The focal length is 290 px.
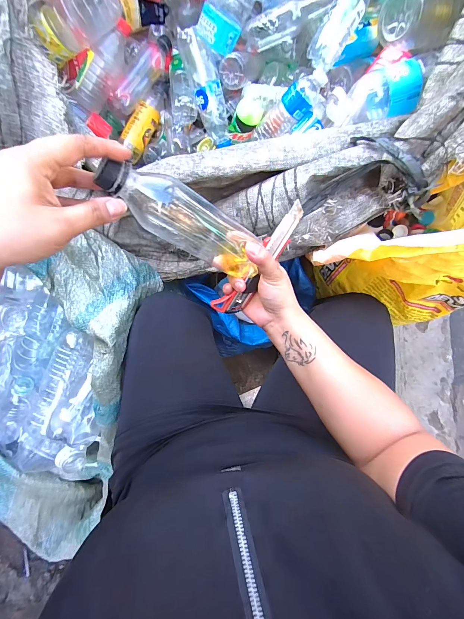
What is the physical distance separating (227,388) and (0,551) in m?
0.991

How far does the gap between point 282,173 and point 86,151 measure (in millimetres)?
349

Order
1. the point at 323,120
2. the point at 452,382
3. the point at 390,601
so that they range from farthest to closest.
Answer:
the point at 452,382 → the point at 323,120 → the point at 390,601

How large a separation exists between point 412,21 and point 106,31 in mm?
552

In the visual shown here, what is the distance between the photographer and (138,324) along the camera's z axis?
1.684 feet

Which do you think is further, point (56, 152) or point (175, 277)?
point (175, 277)

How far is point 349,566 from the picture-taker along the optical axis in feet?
0.561

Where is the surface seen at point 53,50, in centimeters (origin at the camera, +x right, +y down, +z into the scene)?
(-34.1, -49.4, 55.6)

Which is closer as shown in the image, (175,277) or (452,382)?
(175,277)

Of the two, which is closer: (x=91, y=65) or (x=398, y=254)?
(x=398, y=254)

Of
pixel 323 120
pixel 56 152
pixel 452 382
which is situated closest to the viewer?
pixel 56 152

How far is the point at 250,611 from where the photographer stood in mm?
174

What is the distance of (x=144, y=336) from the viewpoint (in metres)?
0.511

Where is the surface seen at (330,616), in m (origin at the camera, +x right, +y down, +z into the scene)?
(0.053, 0.165, 0.157)

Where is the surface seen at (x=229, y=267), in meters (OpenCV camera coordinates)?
(-0.003, -0.053, 0.368)

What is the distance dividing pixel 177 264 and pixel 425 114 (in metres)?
0.487

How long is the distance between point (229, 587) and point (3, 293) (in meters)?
0.667

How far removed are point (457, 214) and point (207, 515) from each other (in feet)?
2.483

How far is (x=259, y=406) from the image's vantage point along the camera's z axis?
1.702 feet

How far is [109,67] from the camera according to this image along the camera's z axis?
610 millimetres

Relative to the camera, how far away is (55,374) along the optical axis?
1.978 ft

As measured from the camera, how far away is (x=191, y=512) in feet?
0.749

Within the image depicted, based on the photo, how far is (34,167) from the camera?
0.194 meters
